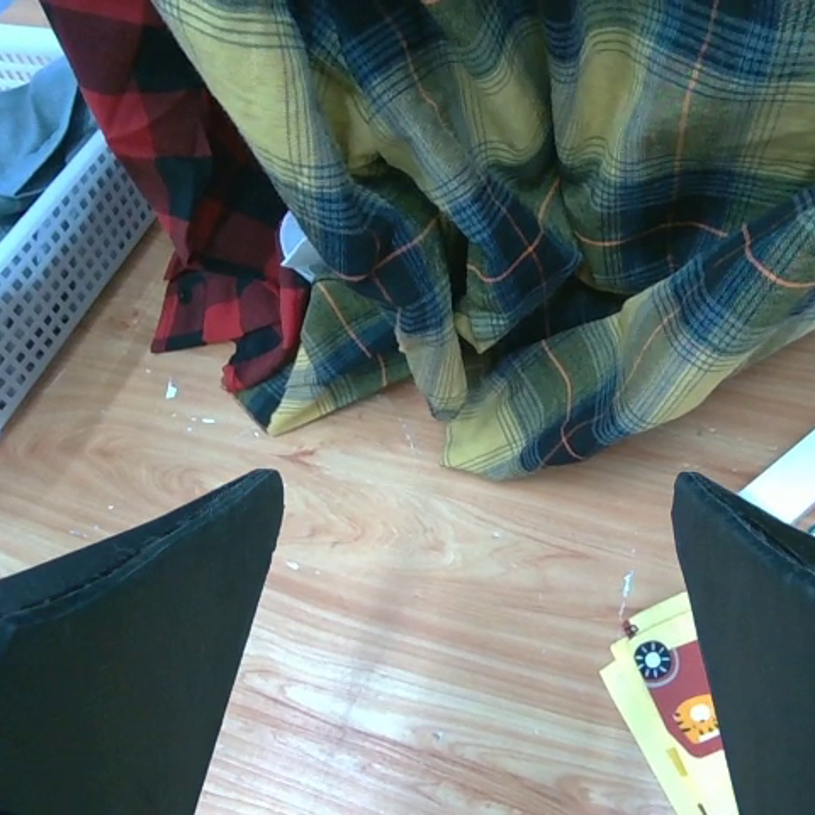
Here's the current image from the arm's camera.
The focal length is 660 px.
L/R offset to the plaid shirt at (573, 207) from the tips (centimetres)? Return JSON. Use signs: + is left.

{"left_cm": -3.8}

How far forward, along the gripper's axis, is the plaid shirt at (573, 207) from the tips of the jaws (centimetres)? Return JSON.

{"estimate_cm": 17.5}

